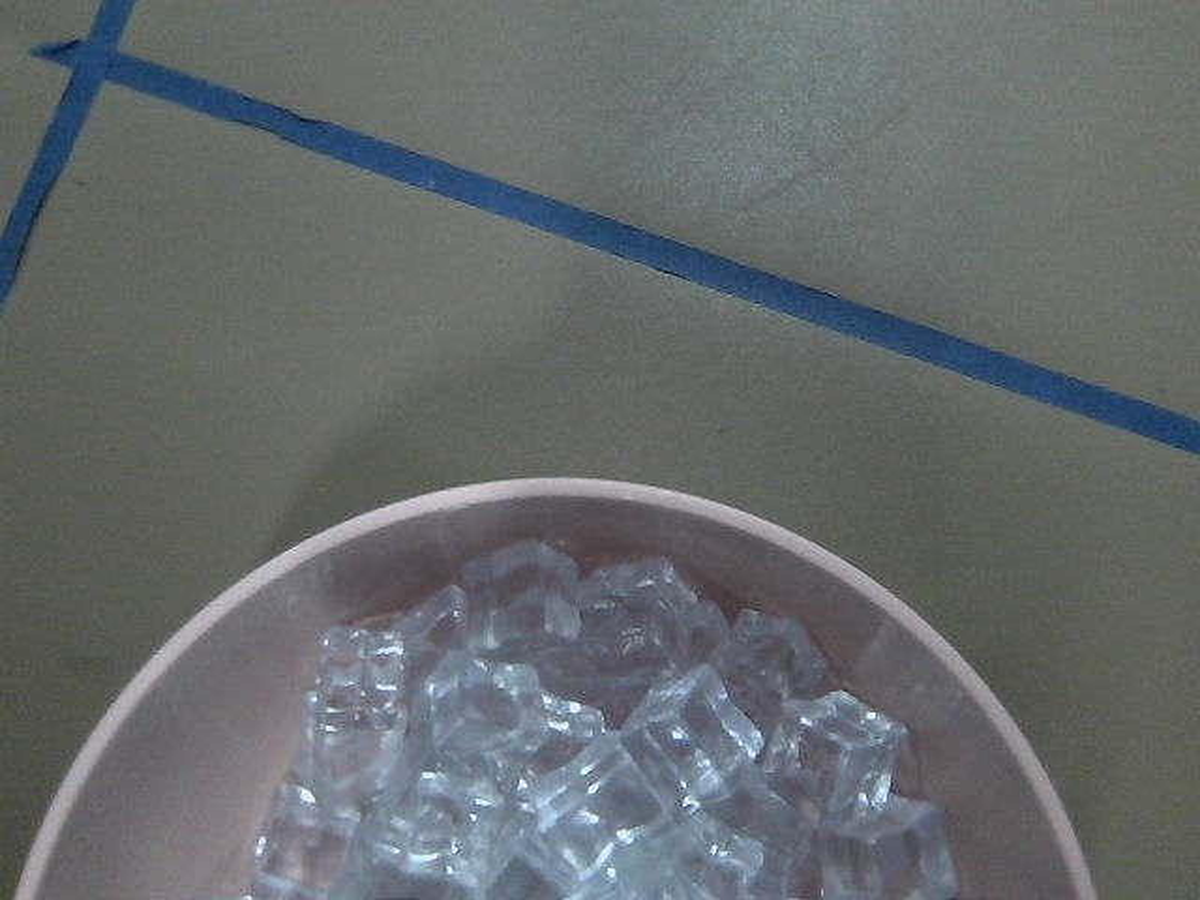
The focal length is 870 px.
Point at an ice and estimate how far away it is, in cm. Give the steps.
Location: (885, 854)
Endpoints: (822, 848), (947, 848)
Size in pixels = 947 - 822 = 125 px
Physical size ≈ 2.8 cm
Depth = focal length · physical size / size in pixels = 870 · 2.8 / 125 = 19.5 cm
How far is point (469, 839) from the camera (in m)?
0.193
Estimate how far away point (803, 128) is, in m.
0.269
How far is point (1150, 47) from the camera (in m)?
0.273
